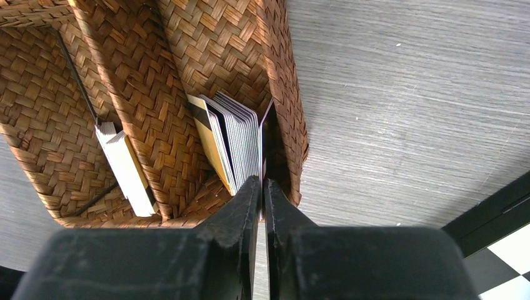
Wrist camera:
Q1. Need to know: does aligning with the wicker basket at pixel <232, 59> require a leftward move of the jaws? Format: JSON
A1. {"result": true}

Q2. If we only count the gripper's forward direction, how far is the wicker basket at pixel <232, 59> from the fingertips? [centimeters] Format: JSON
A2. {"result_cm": 10.3}

